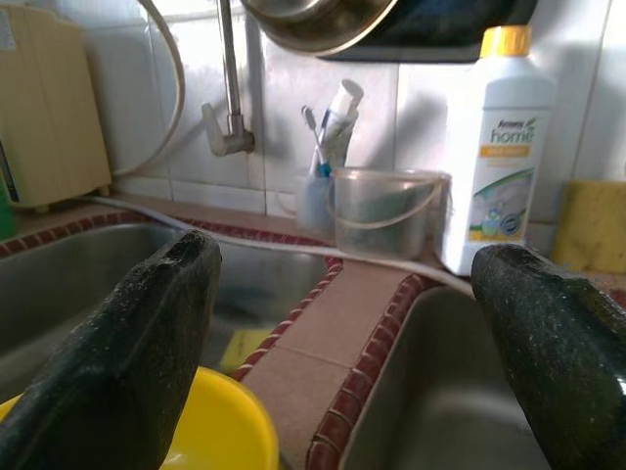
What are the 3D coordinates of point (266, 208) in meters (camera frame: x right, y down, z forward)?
(-0.072, -0.033, 0.603)

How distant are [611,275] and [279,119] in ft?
1.402

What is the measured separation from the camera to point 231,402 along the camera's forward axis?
173 mm

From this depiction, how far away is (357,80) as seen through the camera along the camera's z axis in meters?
0.483

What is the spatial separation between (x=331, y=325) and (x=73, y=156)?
1.746 ft

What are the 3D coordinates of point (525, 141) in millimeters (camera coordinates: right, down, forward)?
(189, -79, 351)

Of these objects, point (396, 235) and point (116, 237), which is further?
point (116, 237)

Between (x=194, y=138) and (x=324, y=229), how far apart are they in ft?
0.908

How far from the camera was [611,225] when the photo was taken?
38.7cm

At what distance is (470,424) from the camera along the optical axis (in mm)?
410

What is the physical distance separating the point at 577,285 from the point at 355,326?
0.861ft

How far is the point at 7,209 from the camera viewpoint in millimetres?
514

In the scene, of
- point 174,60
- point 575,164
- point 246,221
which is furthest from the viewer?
point 246,221

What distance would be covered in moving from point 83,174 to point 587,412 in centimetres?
72.6

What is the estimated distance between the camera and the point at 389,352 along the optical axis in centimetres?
30.6

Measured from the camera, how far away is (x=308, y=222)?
0.499 m

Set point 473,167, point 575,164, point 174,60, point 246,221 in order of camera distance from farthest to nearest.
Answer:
point 246,221 > point 174,60 > point 575,164 > point 473,167

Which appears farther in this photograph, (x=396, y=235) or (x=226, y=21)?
(x=226, y=21)

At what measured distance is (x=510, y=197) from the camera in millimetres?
368

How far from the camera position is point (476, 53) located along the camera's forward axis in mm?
401

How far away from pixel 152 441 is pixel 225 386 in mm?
117

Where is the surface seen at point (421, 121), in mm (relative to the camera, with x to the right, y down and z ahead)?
(127, -127, 467)

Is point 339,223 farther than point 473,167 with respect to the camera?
Yes
